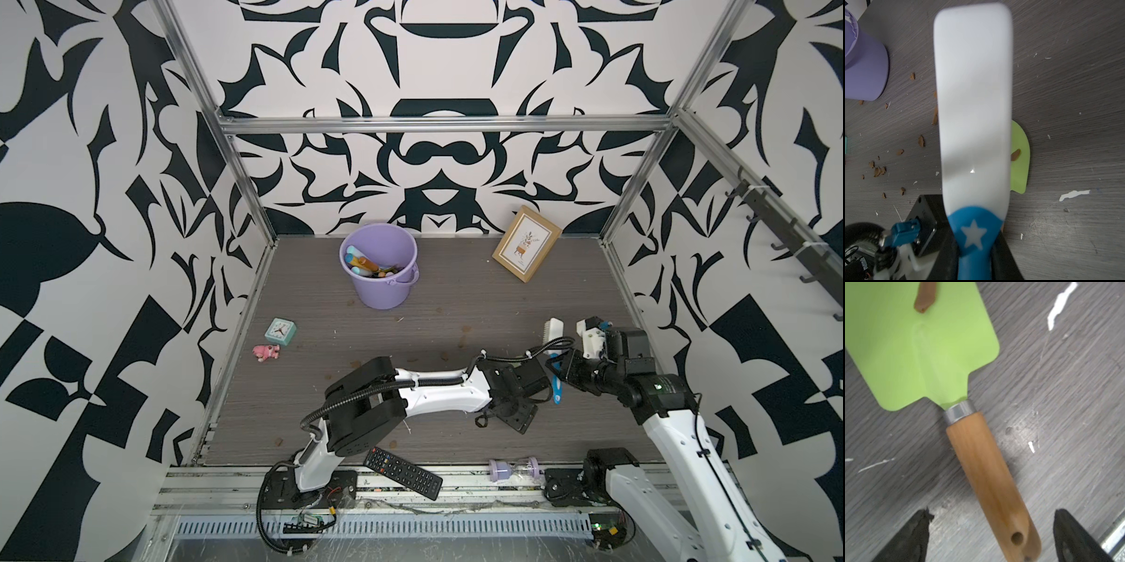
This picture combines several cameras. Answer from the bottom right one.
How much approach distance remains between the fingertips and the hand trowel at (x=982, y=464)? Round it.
Something like 1 centimeter.

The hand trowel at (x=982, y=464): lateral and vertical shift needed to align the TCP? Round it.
Adjust 0 centimeters to the left and 3 centimeters up.

